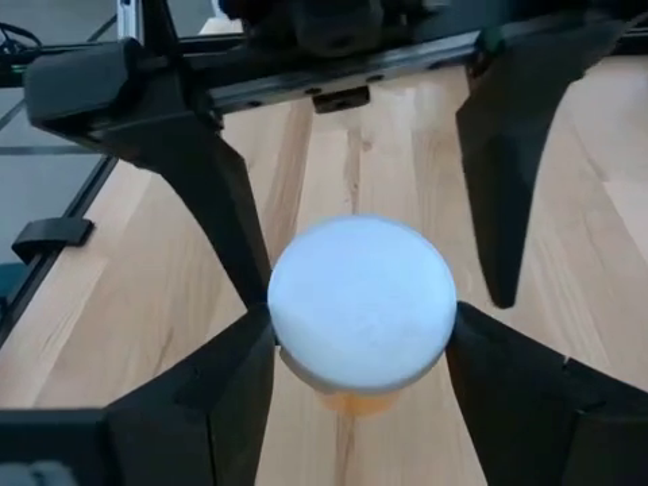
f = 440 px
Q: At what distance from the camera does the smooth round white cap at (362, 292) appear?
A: 0.102 meters
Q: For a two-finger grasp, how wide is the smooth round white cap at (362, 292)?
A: 0.043 meters
